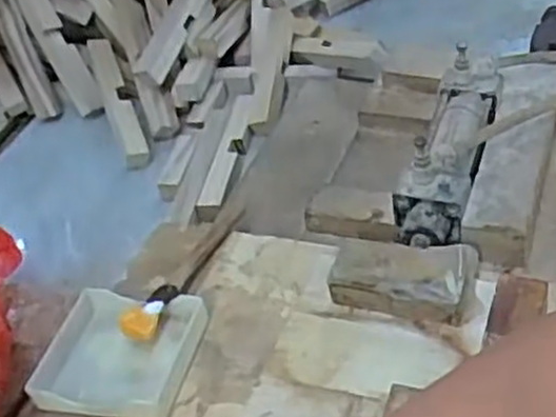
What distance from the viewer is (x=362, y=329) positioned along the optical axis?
18.00 inches

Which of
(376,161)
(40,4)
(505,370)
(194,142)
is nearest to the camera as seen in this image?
(505,370)

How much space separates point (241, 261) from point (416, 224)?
116 mm

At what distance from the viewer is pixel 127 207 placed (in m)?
0.648

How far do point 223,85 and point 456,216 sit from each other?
309mm

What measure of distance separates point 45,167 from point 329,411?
37.5 cm

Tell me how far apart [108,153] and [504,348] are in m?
0.453

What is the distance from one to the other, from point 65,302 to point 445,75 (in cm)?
29.7

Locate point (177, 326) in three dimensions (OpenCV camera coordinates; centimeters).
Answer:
(-5.6, 6.9, 48.6)

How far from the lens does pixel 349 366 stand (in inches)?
17.34

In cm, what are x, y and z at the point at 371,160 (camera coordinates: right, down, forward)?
(7.0, -3.6, 58.9)

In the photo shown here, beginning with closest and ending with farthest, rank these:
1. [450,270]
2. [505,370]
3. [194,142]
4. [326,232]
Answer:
[505,370] → [450,270] → [326,232] → [194,142]

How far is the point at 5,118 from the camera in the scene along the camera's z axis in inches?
29.53

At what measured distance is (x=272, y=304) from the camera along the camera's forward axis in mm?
488

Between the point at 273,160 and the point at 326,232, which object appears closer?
the point at 326,232

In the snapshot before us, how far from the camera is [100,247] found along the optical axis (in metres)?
0.619

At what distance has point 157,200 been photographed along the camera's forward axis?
648mm

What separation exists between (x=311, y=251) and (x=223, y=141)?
0.593ft

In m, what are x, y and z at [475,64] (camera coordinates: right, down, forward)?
(0.140, -0.103, 0.540)

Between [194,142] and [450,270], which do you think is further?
[194,142]

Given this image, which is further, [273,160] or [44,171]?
[44,171]

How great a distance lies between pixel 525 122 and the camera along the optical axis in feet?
1.697

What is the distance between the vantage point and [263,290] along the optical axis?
49.8cm
